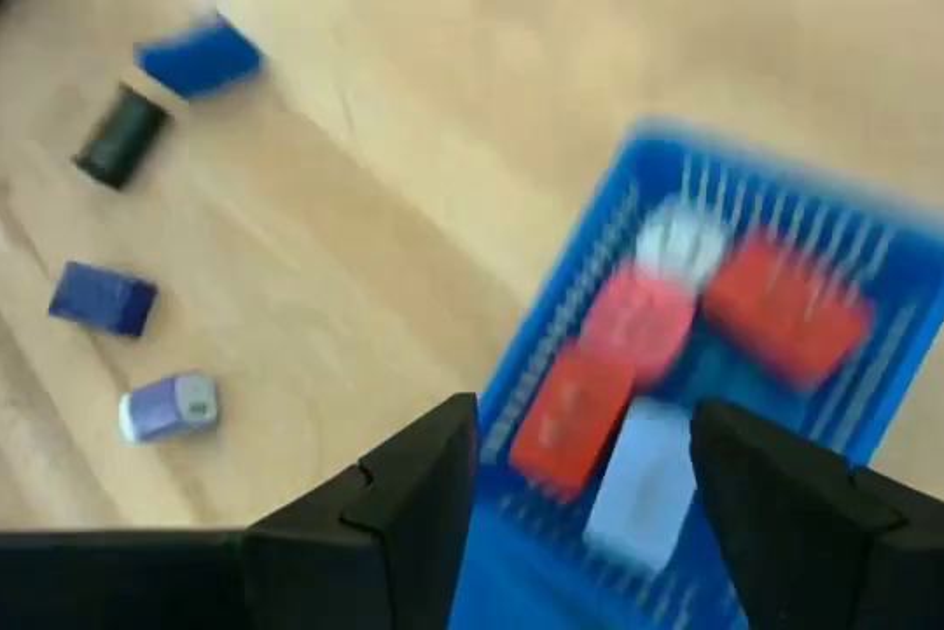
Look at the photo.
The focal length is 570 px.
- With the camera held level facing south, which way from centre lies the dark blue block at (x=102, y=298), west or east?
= east
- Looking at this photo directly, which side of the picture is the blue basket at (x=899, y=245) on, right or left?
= right
